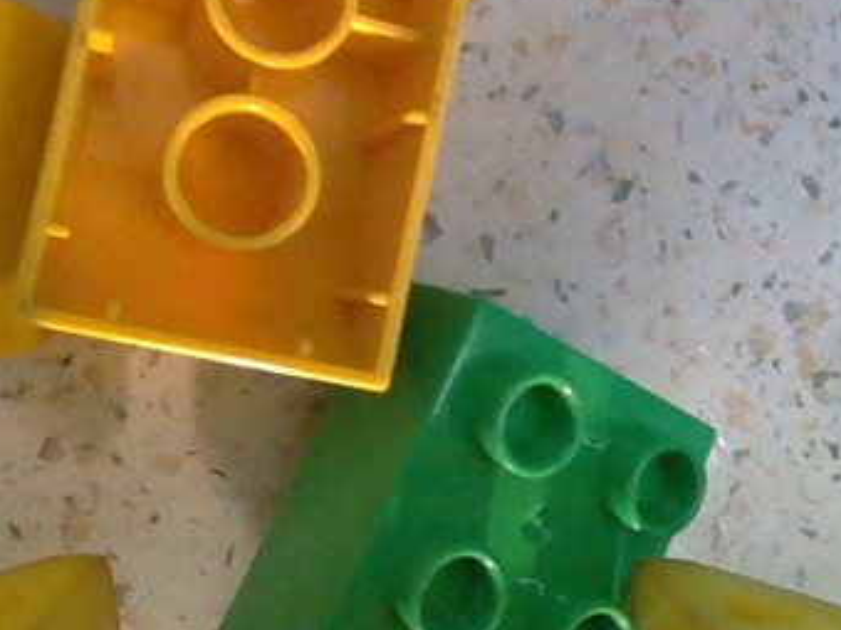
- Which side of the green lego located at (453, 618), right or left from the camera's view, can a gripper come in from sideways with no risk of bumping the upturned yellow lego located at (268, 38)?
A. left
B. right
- B. right
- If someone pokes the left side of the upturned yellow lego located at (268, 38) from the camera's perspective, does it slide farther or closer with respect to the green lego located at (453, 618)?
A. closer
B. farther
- A. closer
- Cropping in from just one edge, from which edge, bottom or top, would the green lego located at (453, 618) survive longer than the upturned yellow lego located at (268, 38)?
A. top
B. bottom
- A. top
